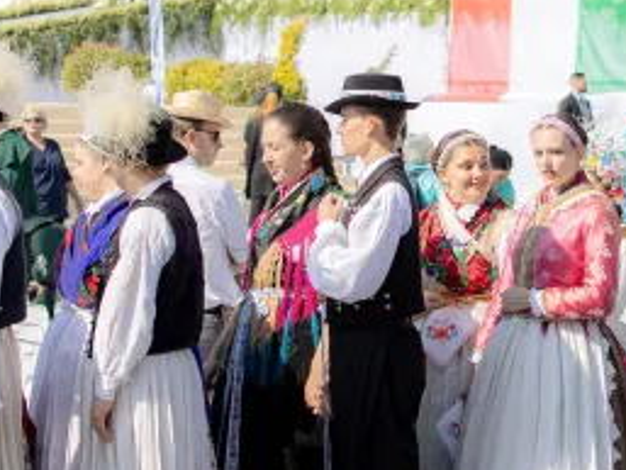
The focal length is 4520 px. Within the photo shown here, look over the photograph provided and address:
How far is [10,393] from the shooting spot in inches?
481

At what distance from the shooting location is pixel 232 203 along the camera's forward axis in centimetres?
1637

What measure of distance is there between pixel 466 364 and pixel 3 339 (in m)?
2.33

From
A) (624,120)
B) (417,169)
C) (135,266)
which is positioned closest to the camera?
(135,266)

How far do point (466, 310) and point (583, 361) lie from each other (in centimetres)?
89

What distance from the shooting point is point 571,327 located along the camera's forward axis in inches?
533

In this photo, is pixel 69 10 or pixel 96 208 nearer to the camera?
pixel 96 208

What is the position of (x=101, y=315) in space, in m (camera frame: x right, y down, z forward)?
(-0.57, 0.22, 12.23)

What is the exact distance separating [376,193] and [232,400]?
837 mm

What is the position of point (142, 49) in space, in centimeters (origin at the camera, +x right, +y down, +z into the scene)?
(-188, -205, 5000)

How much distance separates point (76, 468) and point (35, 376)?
79 cm

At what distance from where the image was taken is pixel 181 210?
1255 cm

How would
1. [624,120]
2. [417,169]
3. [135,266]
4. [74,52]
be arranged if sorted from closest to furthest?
[135,266] < [624,120] < [417,169] < [74,52]

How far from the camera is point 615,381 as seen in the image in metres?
13.7

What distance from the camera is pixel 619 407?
45.1ft

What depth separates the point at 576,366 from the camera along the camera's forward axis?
13469 mm

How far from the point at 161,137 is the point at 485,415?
155 cm

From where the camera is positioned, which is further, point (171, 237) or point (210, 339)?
point (210, 339)

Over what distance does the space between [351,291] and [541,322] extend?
1029 mm

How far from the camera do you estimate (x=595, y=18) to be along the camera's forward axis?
33667 mm

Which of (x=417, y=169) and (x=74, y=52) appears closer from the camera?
(x=417, y=169)

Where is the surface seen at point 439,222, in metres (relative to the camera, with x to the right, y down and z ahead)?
(0.40, -0.04, 14.22)

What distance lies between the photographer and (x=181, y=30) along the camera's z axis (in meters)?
49.2
